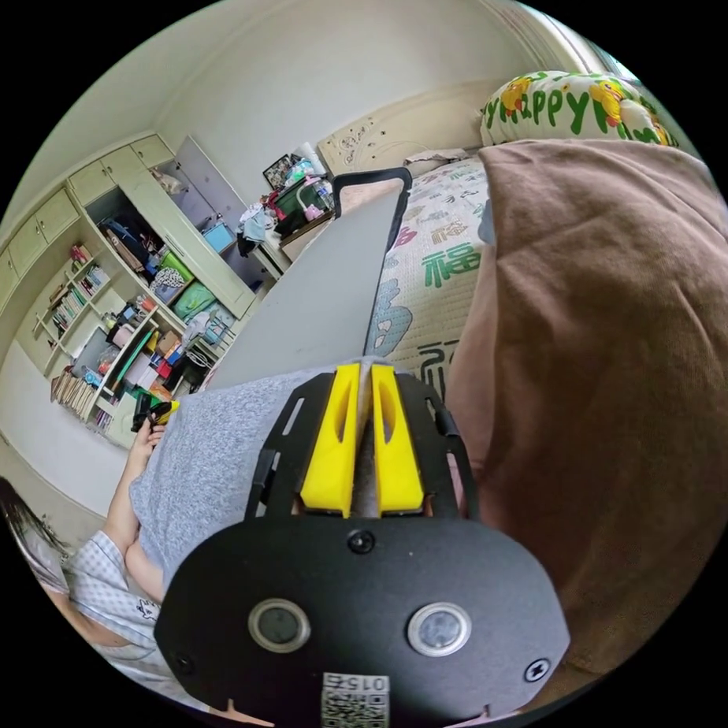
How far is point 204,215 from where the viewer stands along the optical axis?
181.4 centimetres

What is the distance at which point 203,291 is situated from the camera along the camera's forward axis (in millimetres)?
1845

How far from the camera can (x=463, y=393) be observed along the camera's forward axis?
0.134m

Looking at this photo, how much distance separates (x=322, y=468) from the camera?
0.066m

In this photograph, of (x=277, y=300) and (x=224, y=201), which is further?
(x=224, y=201)

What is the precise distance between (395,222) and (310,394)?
0.620 metres

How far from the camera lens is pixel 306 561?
0.038 m

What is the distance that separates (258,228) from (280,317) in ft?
5.664

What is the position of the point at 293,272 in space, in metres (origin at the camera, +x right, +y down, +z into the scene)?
(-0.244, -0.319, 0.712)

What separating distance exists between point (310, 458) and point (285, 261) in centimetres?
214.4

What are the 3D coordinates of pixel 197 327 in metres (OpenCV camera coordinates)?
(-1.057, -0.240, 1.168)

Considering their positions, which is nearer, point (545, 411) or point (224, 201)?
point (545, 411)

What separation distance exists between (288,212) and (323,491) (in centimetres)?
213.0

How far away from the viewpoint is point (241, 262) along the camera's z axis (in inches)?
94.87

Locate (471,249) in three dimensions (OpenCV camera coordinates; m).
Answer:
(0.163, -0.175, 0.290)

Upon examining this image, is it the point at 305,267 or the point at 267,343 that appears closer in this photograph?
the point at 267,343

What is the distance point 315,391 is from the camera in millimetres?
99

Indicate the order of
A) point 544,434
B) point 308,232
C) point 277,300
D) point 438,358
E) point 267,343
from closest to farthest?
1. point 544,434
2. point 438,358
3. point 267,343
4. point 277,300
5. point 308,232

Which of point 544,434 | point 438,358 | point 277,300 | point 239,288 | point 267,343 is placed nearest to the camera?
point 544,434

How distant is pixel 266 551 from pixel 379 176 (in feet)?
5.250

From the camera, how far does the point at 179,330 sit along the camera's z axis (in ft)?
5.389

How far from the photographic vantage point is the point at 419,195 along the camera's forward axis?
0.717 m

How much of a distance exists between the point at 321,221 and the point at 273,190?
0.960m
